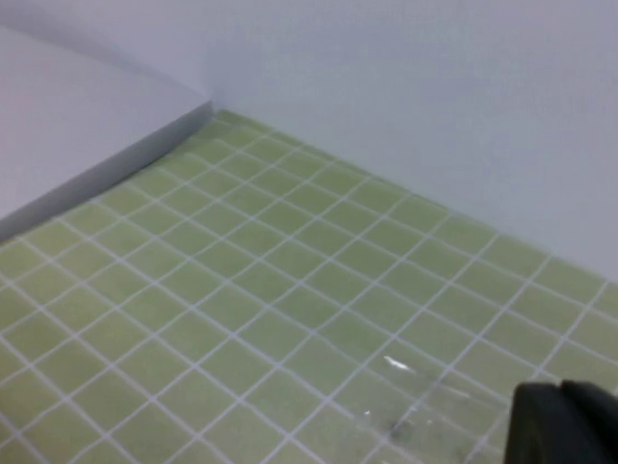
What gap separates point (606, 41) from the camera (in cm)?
43.8

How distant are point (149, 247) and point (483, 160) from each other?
0.946ft

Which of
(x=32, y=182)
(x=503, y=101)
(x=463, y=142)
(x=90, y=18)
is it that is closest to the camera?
(x=503, y=101)

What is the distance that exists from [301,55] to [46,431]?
15.22 inches

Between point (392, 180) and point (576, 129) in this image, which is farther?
point (392, 180)

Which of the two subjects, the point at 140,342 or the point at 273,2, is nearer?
the point at 140,342

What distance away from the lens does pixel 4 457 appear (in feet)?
1.37

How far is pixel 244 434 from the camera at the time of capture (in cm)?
42.7

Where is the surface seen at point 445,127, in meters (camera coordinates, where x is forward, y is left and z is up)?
(0.560, -0.114, 0.087)

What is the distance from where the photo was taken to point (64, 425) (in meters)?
0.43

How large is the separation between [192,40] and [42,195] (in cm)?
23.2

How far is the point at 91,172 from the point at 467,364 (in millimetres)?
397

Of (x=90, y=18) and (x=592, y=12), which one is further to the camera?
(x=90, y=18)

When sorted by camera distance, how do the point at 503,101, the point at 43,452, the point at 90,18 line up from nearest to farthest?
the point at 43,452
the point at 503,101
the point at 90,18

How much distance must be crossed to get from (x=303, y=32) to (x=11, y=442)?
407mm

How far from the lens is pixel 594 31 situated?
439mm

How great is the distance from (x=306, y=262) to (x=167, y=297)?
11.6 cm

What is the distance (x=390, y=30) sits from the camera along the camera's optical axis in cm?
54.0

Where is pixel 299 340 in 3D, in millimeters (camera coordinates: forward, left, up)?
(486, 7, -80)

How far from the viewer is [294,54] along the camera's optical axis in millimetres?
624

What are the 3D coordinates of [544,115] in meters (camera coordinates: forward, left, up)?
(0.495, -0.172, 0.085)

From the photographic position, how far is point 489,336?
1.603 feet

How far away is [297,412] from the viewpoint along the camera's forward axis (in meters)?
0.44
